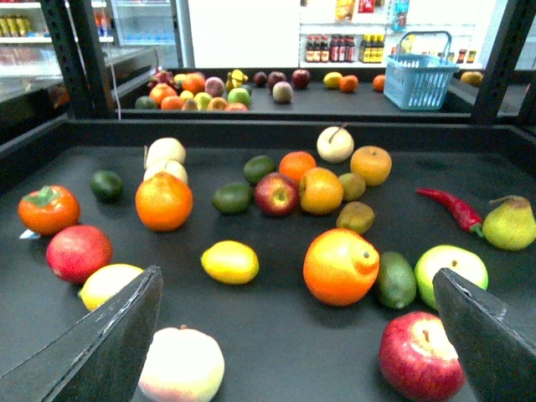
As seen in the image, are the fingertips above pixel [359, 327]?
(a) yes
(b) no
(a) yes
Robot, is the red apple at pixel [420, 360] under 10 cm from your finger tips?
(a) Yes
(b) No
(b) No
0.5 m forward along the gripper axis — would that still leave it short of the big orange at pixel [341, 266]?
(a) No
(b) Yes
(a) No
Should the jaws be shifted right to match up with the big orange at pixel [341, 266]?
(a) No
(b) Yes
(b) Yes
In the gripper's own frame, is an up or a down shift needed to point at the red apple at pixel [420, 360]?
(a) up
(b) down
(b) down
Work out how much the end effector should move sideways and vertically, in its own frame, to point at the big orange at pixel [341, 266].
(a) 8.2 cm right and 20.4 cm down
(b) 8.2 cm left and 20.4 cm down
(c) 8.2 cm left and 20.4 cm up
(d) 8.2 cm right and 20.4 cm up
(a) 8.2 cm right and 20.4 cm down
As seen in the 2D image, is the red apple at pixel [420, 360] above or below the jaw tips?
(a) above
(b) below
(b) below
